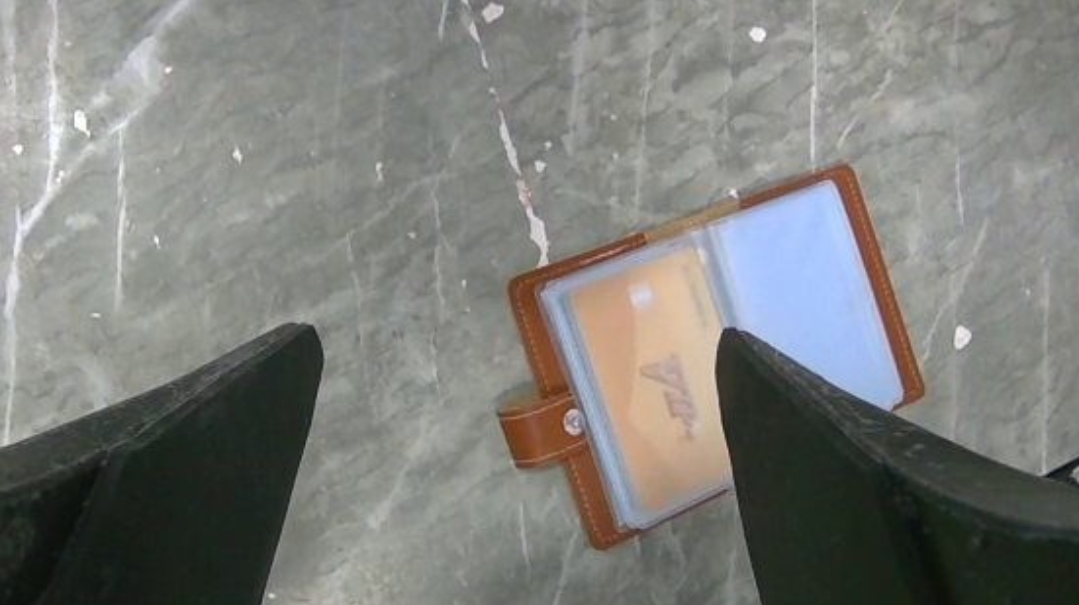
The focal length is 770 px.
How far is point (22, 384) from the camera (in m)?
0.236
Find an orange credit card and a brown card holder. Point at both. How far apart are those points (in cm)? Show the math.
Orange credit card: pixel (647, 318), depth: about 28.2 cm
Brown card holder: pixel (541, 425), depth: about 26.5 cm
Difference in the image plane: about 5.3 cm
Depth difference = 28.2 - 26.5 = 1.7 cm
Distance = sqrt(difference in the image plane^2 + depth difference^2) = sqrt(5.3^2 + 1.7^2) = 5.6 cm
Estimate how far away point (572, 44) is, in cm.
29.5
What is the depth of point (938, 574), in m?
0.067
